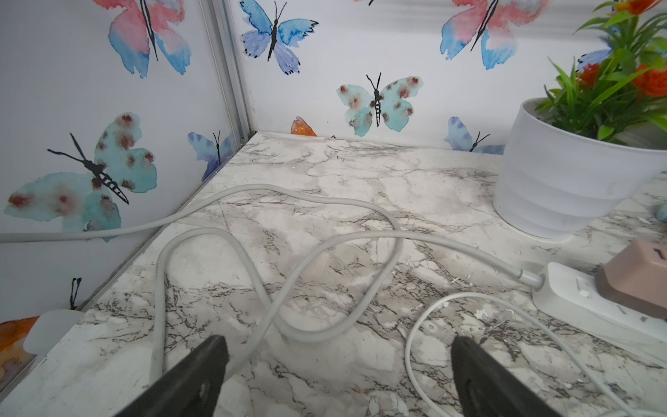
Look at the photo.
**Right or left: which way to slide the gripper toward the white power strip at (x=577, y=300)?**
right

**Could you tell me how far to the left or right the potted plant at (x=563, y=180) is from the fingers?**
right by 21.2 cm

**fingertips to the white power strip at (x=577, y=300), forward component along the tool axis only?**
7.8 cm

**In the direction the gripper is pointing, how far off is the potted plant at (x=563, y=180)?**
14.5 cm

